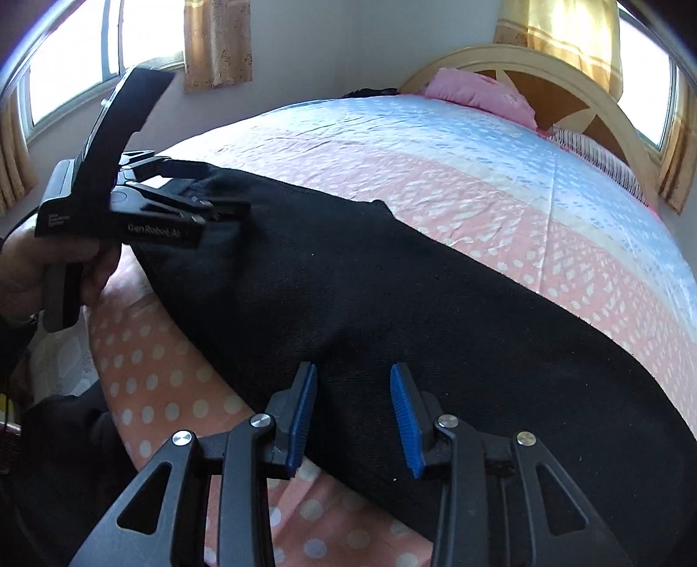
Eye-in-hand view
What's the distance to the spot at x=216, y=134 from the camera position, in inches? 18.4 inches
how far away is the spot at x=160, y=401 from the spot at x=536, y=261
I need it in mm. 304 millimeters
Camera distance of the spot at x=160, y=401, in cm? 11.5 centimeters
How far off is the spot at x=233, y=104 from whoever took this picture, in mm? 1082 millimeters
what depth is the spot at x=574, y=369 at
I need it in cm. 12.1 centimeters
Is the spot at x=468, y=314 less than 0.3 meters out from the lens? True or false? True
